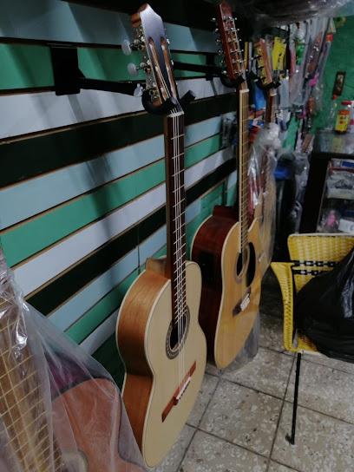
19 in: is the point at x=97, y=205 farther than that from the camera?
yes
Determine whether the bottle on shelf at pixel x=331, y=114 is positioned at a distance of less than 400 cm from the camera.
yes
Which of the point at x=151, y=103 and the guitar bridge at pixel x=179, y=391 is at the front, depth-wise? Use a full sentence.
Of the point at x=151, y=103 and the guitar bridge at pixel x=179, y=391, the one in front from the camera's view is the point at x=151, y=103.
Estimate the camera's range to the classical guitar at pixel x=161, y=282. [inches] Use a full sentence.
In this image, the depth of the classical guitar at pixel x=161, y=282 is roughly 42.8 in.
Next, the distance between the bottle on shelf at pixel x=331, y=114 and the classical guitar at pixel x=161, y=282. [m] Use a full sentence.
Measured in 3D, the distance from the bottle on shelf at pixel x=331, y=114 to the classical guitar at pixel x=161, y=282 is 2.206 m.
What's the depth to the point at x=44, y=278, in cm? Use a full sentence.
The distance between the lens and the point at x=44, y=278 is 101.4 cm.
